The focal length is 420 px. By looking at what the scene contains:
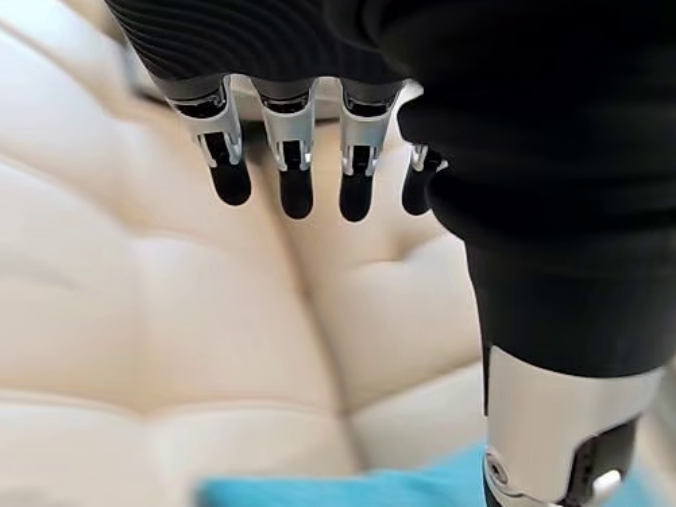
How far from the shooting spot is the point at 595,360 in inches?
2.56

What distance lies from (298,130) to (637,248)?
0.131 metres

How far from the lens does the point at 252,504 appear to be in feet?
0.841

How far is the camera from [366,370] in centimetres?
53.4

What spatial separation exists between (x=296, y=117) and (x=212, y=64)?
0.069 metres

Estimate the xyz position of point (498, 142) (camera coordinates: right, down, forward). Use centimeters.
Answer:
(2.1, -1.5, 5.9)

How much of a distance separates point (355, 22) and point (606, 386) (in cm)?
7.0

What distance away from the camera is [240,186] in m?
0.184

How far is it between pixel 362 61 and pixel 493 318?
0.186 ft

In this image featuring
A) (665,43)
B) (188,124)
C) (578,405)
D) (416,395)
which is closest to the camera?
(665,43)

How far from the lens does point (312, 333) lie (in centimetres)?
56.3

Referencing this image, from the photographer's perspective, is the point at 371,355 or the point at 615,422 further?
the point at 371,355

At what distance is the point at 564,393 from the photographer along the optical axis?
0.069 m

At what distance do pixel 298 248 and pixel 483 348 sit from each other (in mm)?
579

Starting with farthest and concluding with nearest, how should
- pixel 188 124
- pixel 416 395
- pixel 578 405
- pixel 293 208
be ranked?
1. pixel 416 395
2. pixel 293 208
3. pixel 188 124
4. pixel 578 405

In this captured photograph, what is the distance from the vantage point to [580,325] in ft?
0.209

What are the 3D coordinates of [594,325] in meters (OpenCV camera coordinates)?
(0.038, 0.011, 0.063)

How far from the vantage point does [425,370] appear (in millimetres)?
528

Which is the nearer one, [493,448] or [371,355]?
[493,448]

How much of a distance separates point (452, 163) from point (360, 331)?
51.0 cm

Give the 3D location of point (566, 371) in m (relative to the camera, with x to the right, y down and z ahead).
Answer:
(0.036, 0.019, 0.067)

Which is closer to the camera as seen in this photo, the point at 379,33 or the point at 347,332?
the point at 379,33

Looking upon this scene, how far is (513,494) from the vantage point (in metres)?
0.091
